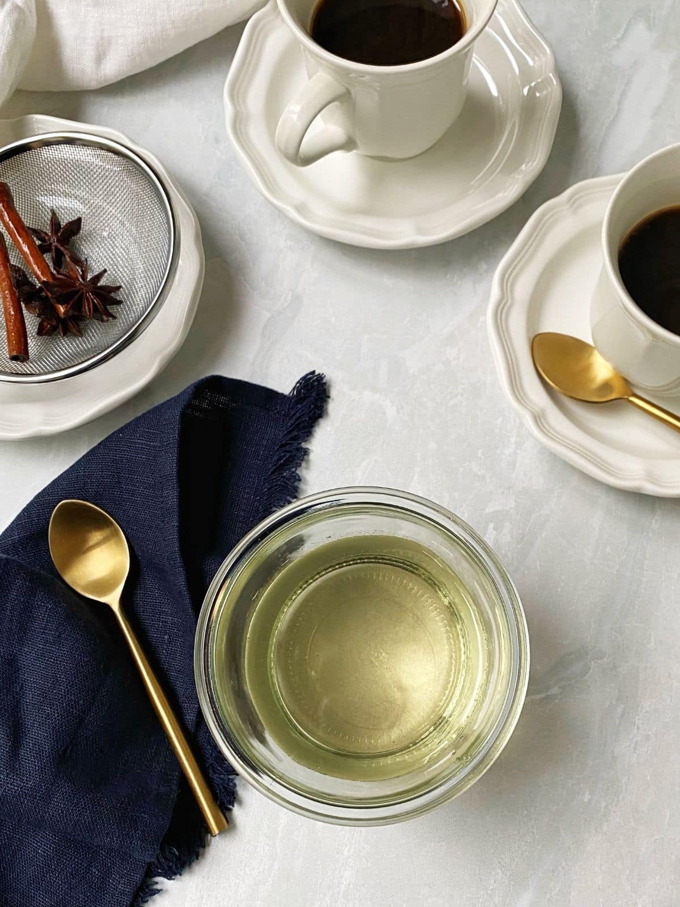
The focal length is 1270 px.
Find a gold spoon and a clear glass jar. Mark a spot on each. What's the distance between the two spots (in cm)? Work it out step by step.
Gold spoon: pixel (103, 583), depth ≈ 47.7 cm
Clear glass jar: pixel (254, 700), depth ≈ 45.1 cm
Offset across the image ≈ 7.0 cm
Depth offset = 47.7 - 45.1 = 2.6 cm
Distance = √(offset across the image² + depth offset²) = √(7.0² + 2.6²) = 7.5 cm
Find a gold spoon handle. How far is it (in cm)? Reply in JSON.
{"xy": [173, 732], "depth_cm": 46.3}
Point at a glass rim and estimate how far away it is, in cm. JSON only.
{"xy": [409, 799], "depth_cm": 42.2}
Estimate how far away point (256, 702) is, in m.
0.45
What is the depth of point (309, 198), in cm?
48.0
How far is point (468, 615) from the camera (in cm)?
45.5
